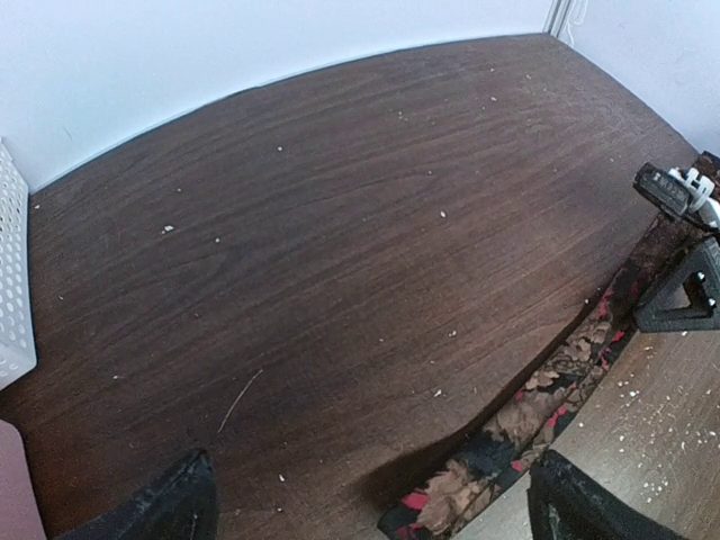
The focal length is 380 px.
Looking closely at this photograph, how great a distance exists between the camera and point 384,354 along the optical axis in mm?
268

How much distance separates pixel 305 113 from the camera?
400 mm

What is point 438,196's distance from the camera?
0.344 metres

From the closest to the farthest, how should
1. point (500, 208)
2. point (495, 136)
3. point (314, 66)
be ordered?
point (500, 208)
point (495, 136)
point (314, 66)

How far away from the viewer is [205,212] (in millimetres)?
325

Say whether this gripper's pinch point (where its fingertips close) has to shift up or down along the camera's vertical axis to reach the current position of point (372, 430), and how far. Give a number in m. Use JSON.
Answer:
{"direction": "down", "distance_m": 0.047}

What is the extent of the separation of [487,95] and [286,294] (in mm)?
369

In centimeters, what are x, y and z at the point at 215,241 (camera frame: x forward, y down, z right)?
(30.9, -3.5, -13.4)

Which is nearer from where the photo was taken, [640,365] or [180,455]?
[180,455]

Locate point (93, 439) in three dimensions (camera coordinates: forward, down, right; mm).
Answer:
(219, 120, -210)

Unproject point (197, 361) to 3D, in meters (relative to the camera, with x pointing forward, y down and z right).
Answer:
(0.257, 0.059, -0.127)

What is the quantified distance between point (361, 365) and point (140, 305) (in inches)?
7.48

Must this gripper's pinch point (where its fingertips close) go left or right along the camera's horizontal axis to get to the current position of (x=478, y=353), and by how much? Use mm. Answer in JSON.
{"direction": "right", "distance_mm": 80}

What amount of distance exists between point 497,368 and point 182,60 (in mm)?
470

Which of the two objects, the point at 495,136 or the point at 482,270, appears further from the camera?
the point at 495,136

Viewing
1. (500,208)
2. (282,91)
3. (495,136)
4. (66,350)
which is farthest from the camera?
(282,91)

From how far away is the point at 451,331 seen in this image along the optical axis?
0.279m

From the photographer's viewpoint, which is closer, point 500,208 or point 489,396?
point 489,396

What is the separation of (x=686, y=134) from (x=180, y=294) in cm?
81.2

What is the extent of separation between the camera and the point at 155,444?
0.224 meters

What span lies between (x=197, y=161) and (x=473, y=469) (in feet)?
1.236

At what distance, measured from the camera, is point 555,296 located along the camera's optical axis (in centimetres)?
29.8

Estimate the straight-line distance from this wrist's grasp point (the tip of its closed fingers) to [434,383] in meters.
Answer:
0.173

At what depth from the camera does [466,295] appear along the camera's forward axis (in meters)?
0.294

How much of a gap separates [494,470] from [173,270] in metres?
0.291

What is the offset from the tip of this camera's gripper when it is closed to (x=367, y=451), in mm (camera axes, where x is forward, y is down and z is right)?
(141, 60, -3)

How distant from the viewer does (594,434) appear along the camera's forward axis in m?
0.240
